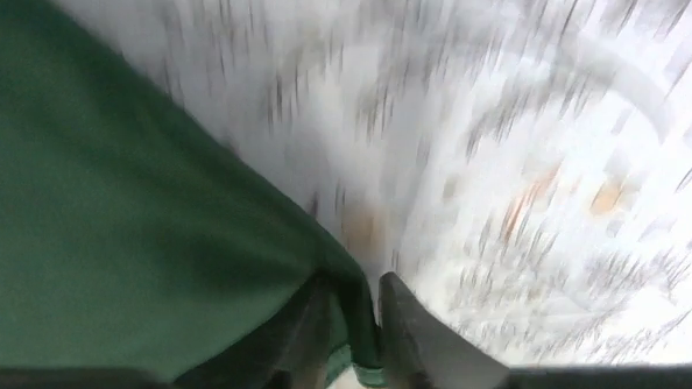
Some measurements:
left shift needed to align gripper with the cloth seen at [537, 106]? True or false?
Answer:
false
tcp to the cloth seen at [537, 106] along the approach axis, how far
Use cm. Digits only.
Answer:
2.6
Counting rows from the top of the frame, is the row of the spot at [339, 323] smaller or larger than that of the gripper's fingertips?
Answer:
larger
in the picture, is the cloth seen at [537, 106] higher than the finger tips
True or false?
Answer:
true
